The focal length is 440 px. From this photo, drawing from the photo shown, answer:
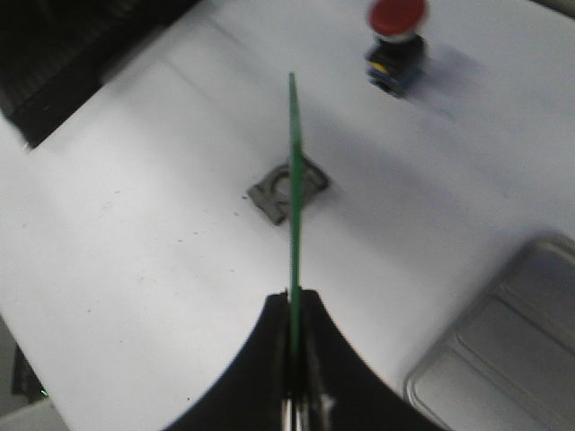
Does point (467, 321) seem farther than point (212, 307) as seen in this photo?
No

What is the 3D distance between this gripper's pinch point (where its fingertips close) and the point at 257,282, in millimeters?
212

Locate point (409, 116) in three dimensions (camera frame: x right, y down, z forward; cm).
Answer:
(9.6, -6.9, 34.4)

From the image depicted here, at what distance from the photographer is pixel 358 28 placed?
0.390 m

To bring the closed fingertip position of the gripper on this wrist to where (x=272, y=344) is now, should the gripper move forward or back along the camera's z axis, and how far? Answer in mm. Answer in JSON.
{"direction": "back", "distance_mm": 30}

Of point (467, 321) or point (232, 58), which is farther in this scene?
point (232, 58)

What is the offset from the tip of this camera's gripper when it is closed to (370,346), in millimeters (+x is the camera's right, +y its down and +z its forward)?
(53, 60, 173)

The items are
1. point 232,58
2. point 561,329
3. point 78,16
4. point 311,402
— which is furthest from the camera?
point 78,16

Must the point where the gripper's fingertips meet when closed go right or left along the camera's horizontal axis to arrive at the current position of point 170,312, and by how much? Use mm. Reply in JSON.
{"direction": "left", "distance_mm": 90}

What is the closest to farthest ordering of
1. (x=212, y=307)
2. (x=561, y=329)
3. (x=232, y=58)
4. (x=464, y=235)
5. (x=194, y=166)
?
(x=561, y=329) < (x=464, y=235) < (x=212, y=307) < (x=194, y=166) < (x=232, y=58)

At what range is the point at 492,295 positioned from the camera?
0.278 m

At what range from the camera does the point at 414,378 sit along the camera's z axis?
273mm

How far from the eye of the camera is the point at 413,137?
0.336m

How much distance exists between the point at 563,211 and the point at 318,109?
0.627 ft

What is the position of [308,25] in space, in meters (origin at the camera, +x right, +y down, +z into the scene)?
(0.022, -0.164, 0.407)

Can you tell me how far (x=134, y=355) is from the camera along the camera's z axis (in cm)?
33.1

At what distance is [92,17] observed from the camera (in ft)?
1.451

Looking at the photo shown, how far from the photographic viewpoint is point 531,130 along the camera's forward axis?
0.314 m

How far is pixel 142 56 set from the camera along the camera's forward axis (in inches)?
17.70

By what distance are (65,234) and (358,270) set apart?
258mm

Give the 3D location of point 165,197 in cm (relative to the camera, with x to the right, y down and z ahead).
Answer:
(-10.1, -0.7, 37.7)

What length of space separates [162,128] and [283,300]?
332 millimetres

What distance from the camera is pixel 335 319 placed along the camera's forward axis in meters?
0.302

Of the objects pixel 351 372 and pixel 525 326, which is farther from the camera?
pixel 525 326

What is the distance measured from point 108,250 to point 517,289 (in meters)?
0.307

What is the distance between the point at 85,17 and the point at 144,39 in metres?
0.060

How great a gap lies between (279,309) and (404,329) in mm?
210
